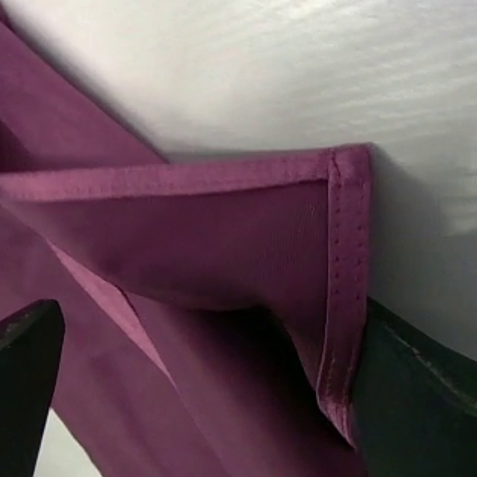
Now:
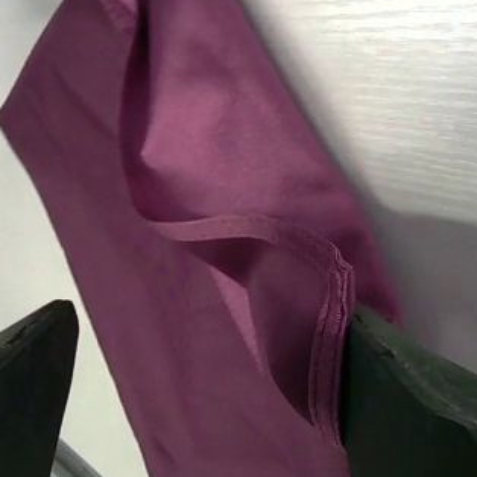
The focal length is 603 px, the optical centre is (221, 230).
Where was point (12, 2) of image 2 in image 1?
out of view
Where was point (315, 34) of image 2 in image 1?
[84, 43]
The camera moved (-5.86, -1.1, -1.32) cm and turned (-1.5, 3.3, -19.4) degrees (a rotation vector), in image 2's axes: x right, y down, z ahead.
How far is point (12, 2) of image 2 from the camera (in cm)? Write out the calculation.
In image 1: out of view, so can't triangulate
Depth ≈ 31.7 cm
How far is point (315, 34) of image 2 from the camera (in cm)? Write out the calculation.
In image 1: (84, 43)
Lens distortion: small
Without the rotation = (84, 43) rotated by (1.5, -3.3, 19.4) degrees = (121, -18)
Shift in x = 121 - 315 = -194 px
Pixels from centre = 121 - 221 = -100 px
Depth = (focal length · move right - pixels from centre · move ahead) / shift = (603 · (-5.86) - (-100) · (-1.32)) / (-194) = (-3533.58 - 132) / (-194) = -3665.58 / (-194) = 18.9 cm
